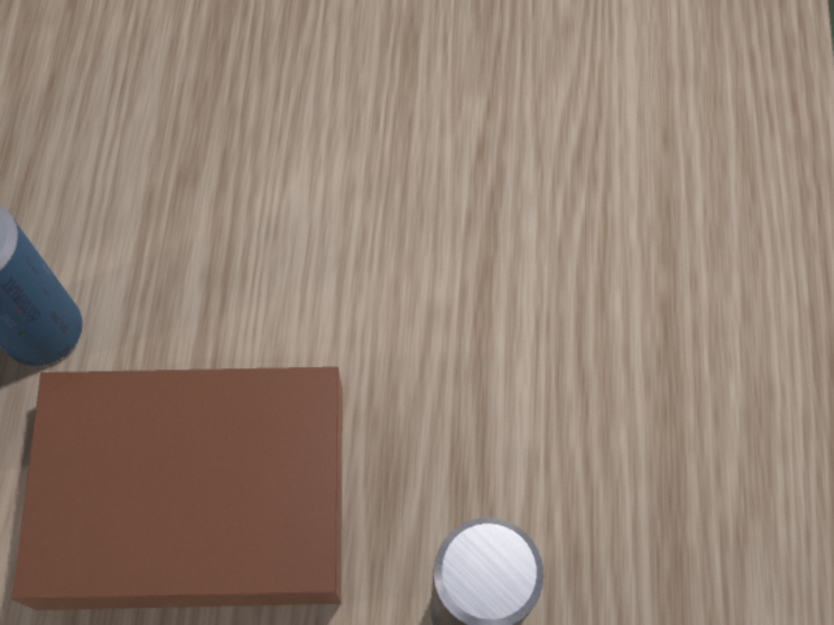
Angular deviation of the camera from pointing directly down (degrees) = 23
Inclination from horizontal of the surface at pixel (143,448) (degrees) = 0
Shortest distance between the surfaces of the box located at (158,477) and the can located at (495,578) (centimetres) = 5
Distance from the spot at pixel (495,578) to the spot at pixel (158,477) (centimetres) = 22
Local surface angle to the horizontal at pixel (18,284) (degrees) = 90
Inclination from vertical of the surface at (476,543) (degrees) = 90
